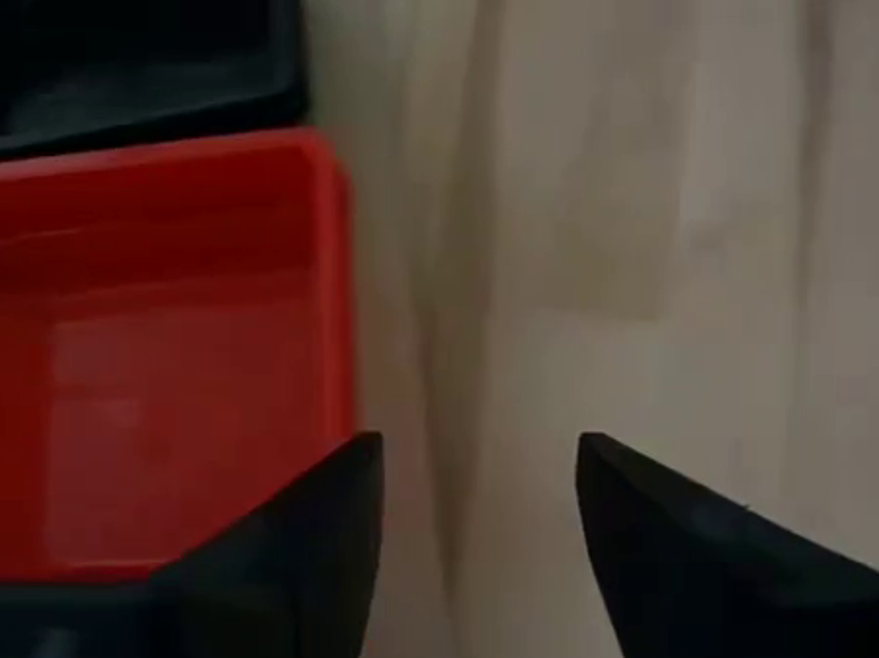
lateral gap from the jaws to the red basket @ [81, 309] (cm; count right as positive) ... -13.1
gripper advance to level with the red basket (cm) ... 11.1
